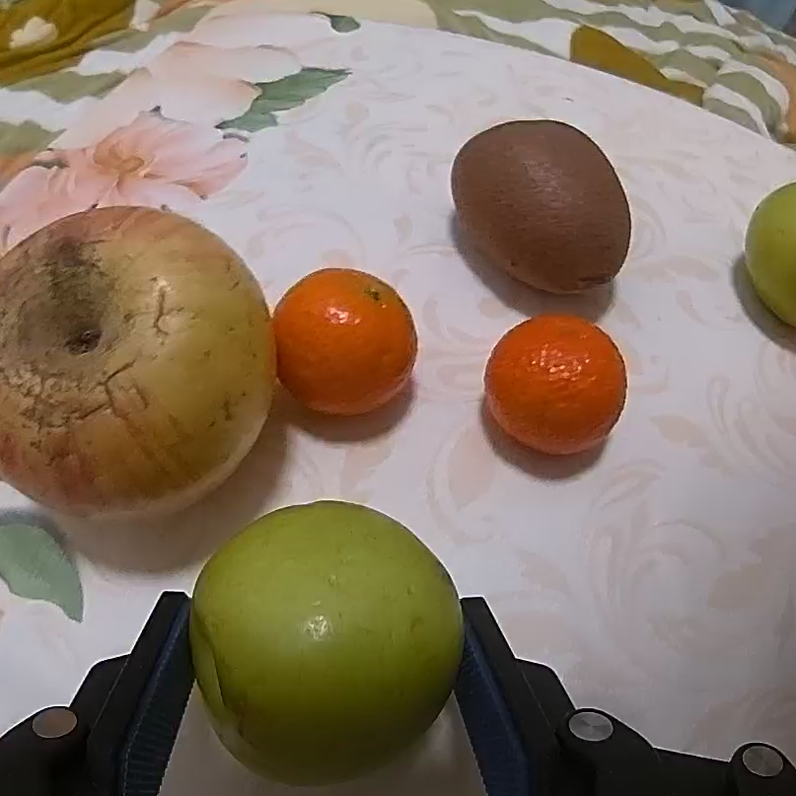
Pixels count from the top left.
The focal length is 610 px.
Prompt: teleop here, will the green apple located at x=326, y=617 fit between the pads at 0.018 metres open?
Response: No.

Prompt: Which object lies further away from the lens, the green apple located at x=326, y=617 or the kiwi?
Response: kiwi

